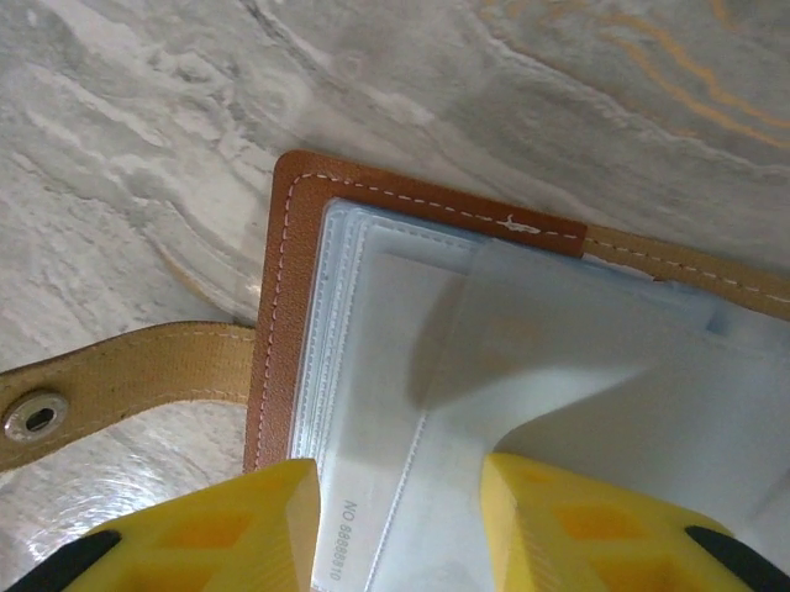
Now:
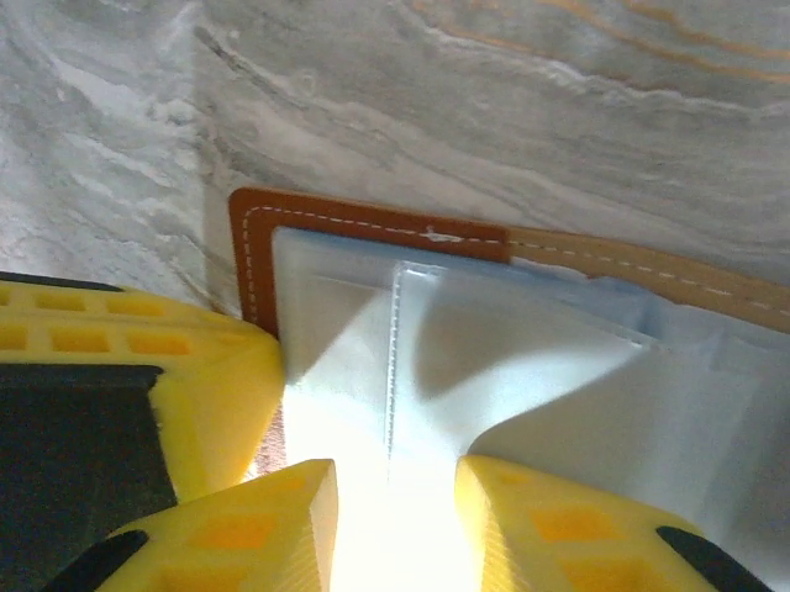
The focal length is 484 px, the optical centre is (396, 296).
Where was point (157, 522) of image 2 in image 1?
on the gripper
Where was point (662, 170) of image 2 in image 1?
[677, 206]
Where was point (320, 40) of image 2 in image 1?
[376, 26]
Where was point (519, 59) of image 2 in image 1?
[572, 86]
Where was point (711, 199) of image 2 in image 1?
[712, 236]
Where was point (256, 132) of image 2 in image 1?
[282, 105]
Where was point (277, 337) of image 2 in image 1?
moved
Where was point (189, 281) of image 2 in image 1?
[163, 252]
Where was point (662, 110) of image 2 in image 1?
[687, 154]
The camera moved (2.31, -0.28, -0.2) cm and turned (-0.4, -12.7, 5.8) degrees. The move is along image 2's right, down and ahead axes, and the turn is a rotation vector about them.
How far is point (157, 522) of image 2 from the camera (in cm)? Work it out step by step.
Same point in image 1: it moves with the camera, so can't triangulate
Estimated depth ~ 6.7 cm
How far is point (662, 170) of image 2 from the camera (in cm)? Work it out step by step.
Same point in image 1: (677, 206)
Lens distortion: small
Corrected for the turn = (677, 206) rotated by (0.4, 12.7, -5.8) degrees = (832, 147)
Shift in x = 832 - 662 = 170 px
Pixels from centre = 832 - 396 = 436 px
Depth = (focal length * move right - pixels from centre * move ahead) / shift = (484 * 2.31 - 436 * (-0.2)) / 170 = (1118.04 - (-87.2)) / 170 = 1205.24 / 170 = 7.1 cm
